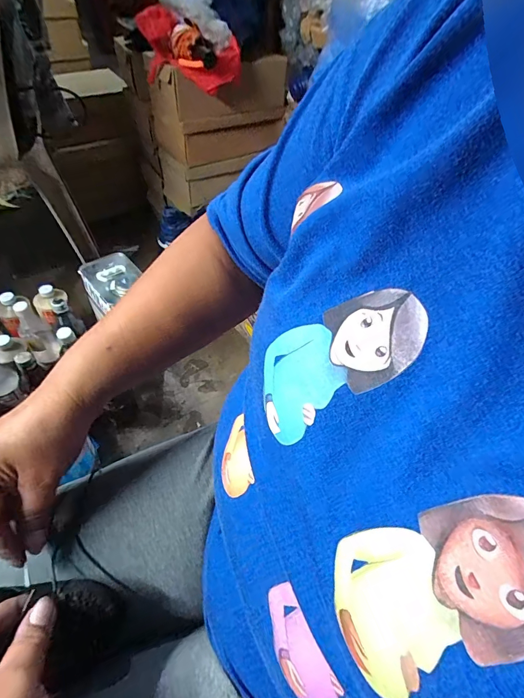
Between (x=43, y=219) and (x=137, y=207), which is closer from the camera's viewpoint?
(x=43, y=219)

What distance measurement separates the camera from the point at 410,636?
117mm

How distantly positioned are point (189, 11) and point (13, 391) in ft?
2.969

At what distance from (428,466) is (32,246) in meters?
1.309

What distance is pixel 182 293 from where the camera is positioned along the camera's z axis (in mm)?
308

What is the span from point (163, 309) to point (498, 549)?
10.21 inches

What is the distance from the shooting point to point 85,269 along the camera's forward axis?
2.732 ft

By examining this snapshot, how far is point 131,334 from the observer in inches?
11.62

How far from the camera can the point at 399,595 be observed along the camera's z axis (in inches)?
4.86

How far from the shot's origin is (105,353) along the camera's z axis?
0.289 m

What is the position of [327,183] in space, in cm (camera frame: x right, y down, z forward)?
(3.6, -9.0, 21.2)

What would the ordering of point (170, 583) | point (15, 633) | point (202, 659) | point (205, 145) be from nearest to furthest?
point (15, 633), point (202, 659), point (170, 583), point (205, 145)

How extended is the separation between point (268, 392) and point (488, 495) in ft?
0.341

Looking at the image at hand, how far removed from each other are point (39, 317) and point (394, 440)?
0.924m

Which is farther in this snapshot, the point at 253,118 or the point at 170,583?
the point at 253,118

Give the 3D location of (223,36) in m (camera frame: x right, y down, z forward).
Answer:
(-0.086, -0.695, 0.882)

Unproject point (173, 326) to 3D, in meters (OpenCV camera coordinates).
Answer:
(-0.072, -0.018, 0.308)

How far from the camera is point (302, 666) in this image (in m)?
0.170

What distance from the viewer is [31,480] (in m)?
0.259

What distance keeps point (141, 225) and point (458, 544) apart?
61.11 inches

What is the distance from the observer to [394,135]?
17.9 cm

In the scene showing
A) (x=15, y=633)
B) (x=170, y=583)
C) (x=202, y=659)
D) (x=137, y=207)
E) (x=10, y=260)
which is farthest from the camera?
(x=137, y=207)

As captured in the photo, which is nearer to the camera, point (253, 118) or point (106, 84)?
point (253, 118)
